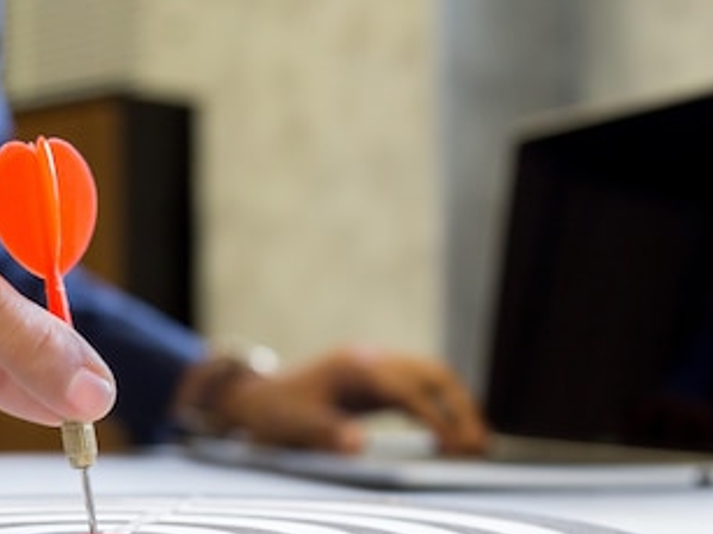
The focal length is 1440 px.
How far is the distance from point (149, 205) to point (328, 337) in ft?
1.90

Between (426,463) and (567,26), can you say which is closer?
(426,463)

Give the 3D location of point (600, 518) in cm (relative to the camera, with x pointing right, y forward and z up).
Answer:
(13, 81, -14)

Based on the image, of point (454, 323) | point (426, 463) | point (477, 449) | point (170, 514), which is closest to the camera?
point (170, 514)

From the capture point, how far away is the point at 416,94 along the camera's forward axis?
3.06 meters

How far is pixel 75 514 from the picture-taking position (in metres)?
0.61

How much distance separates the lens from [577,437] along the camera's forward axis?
1378mm

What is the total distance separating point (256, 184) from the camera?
337 centimetres

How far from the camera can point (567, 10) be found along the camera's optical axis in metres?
3.19

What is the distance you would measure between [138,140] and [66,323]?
9.42 ft

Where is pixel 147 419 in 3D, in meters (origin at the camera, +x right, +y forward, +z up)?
(-0.23, 1.59, -0.17)

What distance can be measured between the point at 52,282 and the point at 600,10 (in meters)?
2.67

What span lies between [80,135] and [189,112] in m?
0.27

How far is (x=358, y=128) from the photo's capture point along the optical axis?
10.4 ft

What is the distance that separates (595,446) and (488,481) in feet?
1.26

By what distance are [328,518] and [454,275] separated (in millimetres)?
2456

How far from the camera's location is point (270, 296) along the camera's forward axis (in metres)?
3.33

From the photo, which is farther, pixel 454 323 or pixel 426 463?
pixel 454 323

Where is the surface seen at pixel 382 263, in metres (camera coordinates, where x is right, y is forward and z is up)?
(0.05, 3.11, 0.01)

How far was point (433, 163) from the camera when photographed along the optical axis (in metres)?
3.04

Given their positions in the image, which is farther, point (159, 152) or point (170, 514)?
point (159, 152)

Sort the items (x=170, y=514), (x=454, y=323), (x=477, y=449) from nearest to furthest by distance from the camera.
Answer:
(x=170, y=514)
(x=477, y=449)
(x=454, y=323)

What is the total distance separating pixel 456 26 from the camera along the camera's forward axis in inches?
121
